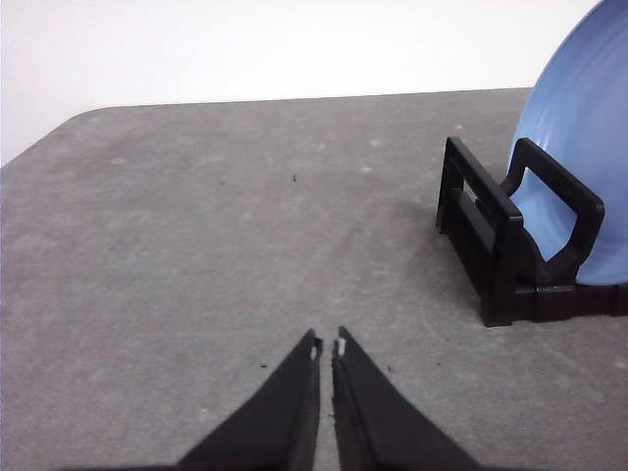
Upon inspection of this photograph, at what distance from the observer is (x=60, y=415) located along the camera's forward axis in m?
0.241

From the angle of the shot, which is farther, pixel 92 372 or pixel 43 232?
pixel 43 232

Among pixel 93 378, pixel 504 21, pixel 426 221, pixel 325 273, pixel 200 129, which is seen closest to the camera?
pixel 93 378

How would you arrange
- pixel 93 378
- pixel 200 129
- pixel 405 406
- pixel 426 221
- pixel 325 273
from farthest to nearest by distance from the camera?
pixel 200 129 → pixel 426 221 → pixel 325 273 → pixel 93 378 → pixel 405 406

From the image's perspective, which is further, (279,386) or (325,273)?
(325,273)

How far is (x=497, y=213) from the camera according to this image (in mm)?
255

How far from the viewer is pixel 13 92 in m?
0.693

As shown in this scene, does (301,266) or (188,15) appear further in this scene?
(188,15)

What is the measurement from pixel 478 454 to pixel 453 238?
0.174 m

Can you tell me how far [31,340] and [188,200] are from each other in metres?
0.189

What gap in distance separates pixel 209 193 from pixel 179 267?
0.122 metres

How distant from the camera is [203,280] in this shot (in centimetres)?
33.3

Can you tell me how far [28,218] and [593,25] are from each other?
1.651ft

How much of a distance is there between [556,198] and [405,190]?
14.7 cm

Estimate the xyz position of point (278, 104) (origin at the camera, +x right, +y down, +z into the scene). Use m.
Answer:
(-0.074, -0.200, 0.685)

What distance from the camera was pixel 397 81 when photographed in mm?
692

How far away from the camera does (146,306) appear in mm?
312

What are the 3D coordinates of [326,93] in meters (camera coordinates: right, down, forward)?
(-0.001, -0.221, 0.700)

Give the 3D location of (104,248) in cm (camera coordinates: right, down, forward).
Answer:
(-18.5, 1.2, 37.4)

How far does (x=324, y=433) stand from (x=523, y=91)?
0.626 meters

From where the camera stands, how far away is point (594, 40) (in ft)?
1.064

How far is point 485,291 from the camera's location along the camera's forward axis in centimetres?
28.1

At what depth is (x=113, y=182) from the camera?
1.583 feet
